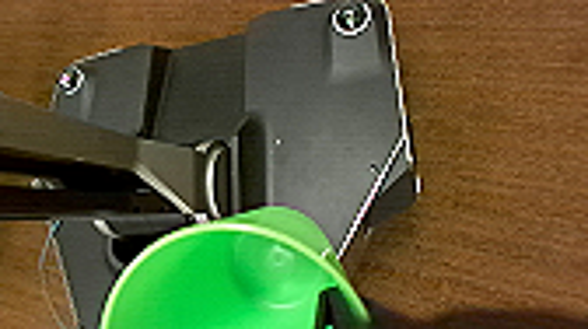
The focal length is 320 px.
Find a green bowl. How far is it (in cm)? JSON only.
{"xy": [236, 281], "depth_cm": 17.5}
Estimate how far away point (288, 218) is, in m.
0.163
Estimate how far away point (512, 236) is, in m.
0.616
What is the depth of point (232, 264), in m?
0.177
